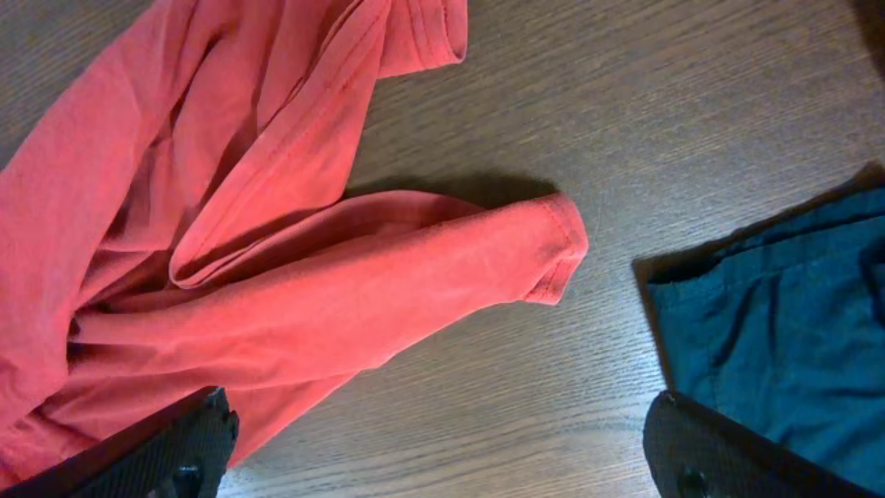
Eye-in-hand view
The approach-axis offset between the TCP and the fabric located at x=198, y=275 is 12.6 cm.
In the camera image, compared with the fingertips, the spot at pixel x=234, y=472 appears lower.
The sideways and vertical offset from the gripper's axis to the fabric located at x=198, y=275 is 12.2 cm to the left and 3.5 cm down.
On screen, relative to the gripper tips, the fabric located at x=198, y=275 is higher.
